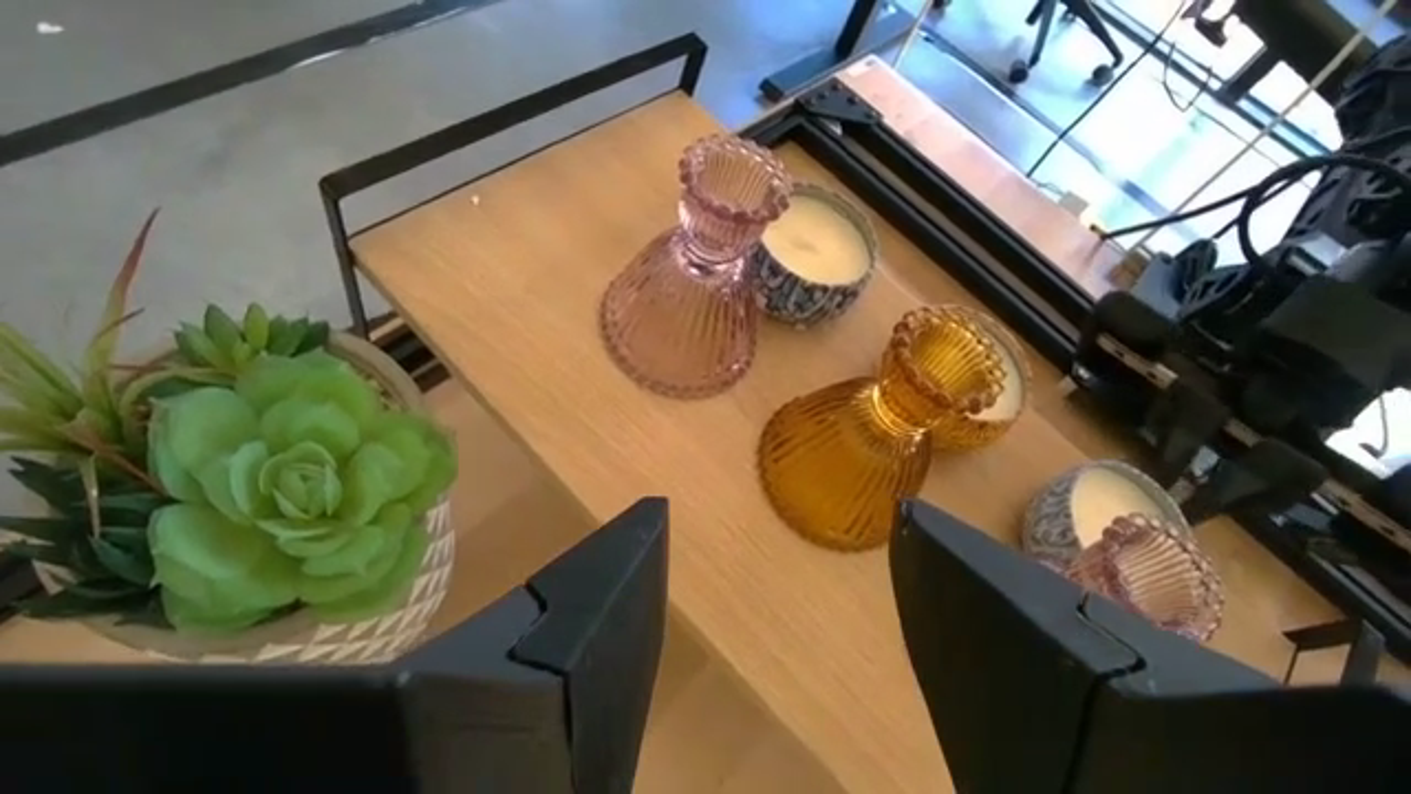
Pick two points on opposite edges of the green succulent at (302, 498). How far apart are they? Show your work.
True span ≈ 8.6 cm
Edge pixels: (292, 360), (311, 606)
Span in the image = √((311 − 292)² + (606 − 360)²) = 247 px
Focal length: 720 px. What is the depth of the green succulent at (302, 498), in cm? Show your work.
Depth = focal length × true span / span in the image = 720 × 8.6 / 247 = 25.1 cm
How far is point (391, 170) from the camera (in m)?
0.275
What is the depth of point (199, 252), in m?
1.383
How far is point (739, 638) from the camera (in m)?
0.257
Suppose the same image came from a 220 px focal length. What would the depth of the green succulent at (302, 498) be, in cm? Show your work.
Depth = focal length × true span / span in the image = 220 × 8.6 / 247 = 7.7 cm
